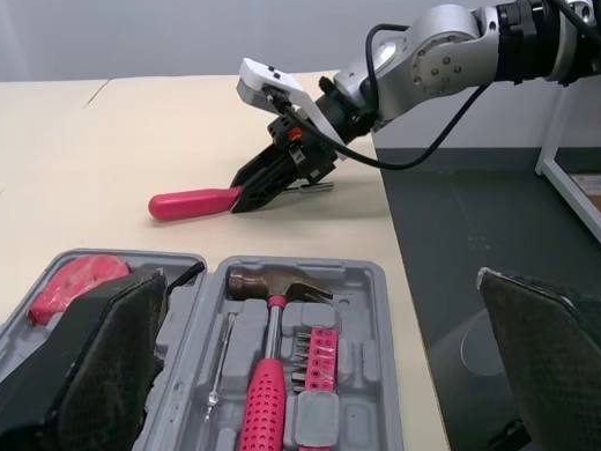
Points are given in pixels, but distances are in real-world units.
How far apart, point to point, are the point at x=550, y=46 and the point at x=506, y=364?
About 30.7 centimetres, straight-line.
How far is the point at x=370, y=239 from me, looking through this camera?
Depth: 37.4 centimetres.
The point at x=372, y=245 is how far from the point at x=540, y=421?
About 29.0 centimetres, straight-line.
